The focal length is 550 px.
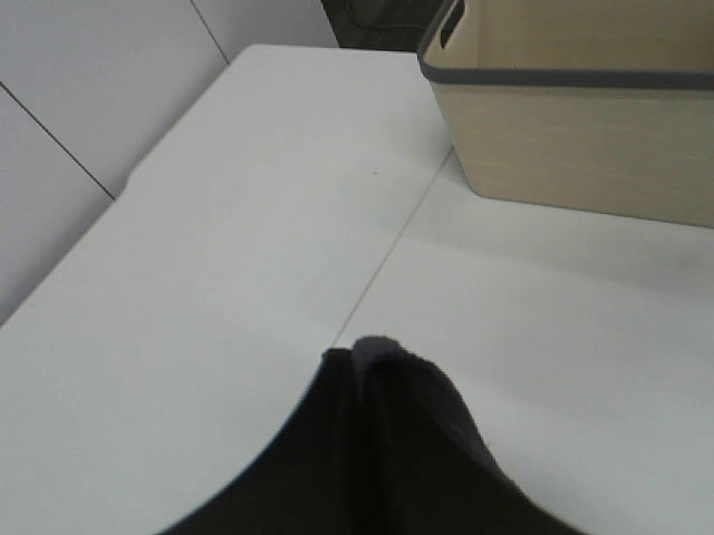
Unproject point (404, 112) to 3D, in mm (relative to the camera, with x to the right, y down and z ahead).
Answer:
(79, -211, 883)

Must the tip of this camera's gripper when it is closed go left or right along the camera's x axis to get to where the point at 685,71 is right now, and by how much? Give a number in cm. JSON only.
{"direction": "right", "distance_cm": 26.6}

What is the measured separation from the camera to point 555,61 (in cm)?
74.6

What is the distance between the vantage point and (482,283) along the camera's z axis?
2.110 ft

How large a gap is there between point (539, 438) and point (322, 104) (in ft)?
2.193

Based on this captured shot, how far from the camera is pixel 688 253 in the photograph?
0.578 meters

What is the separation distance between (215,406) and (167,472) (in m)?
0.087

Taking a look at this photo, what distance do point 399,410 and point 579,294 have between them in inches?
21.86

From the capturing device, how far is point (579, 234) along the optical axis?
0.637 m

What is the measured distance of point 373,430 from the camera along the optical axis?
0.296 ft

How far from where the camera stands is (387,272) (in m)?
0.701

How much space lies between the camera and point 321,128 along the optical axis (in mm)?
935

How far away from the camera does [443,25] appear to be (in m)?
0.643

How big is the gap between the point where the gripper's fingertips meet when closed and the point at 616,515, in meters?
0.450

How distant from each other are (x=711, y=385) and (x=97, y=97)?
40.24 inches

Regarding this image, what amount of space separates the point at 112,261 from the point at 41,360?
18.1cm

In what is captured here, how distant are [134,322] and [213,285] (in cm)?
12.9

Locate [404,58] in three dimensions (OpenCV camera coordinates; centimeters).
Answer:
(8.7, -32.6, 97.5)

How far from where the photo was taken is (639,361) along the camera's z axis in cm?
53.1

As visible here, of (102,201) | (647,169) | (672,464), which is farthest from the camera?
(102,201)

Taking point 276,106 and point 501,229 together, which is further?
point 276,106

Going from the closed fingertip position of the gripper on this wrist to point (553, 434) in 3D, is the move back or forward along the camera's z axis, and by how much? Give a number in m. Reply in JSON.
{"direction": "forward", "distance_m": 0.398}

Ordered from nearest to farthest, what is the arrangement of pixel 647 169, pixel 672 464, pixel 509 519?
pixel 509 519
pixel 672 464
pixel 647 169

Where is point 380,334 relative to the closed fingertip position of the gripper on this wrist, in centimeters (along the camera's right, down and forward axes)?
(3.1, 7.7, 52.8)

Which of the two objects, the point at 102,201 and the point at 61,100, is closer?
the point at 61,100

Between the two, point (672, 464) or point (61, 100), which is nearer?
point (672, 464)

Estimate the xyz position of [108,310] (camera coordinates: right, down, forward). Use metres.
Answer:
(-0.375, 0.102, 0.844)
